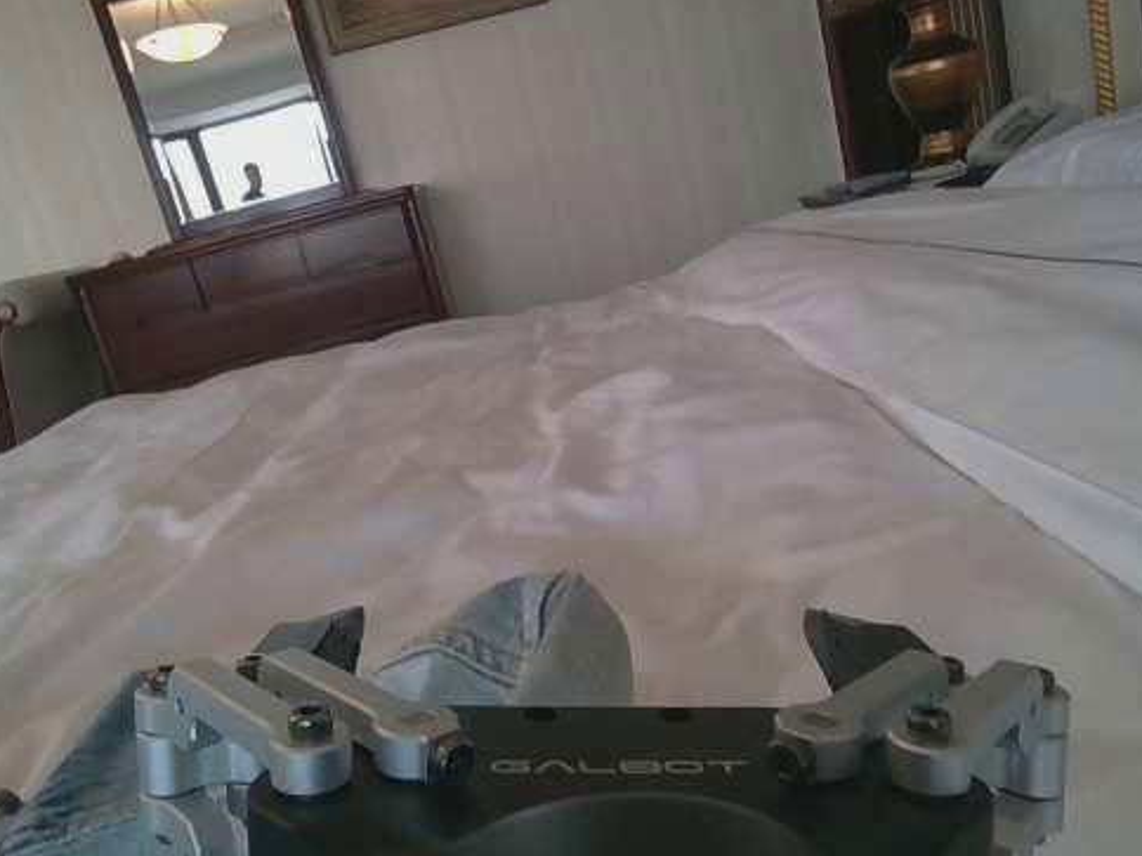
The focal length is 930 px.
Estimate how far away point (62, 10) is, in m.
3.19
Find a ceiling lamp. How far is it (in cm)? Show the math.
Position in the image: (192, 41)
Edges: (155, 19), (215, 49)
Size in pixels = sqrt((215 - 155)**2 + (49 - 19)**2) = 67 px
Physical size ~ 22.2 cm
Depth = focal length * physical size / size in pixels = 930 * 22.2 / 67 = 308.1 cm
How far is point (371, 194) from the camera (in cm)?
297.7
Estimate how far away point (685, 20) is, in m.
3.32
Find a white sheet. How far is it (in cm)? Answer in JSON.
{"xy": [659, 437], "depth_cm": 66.1}
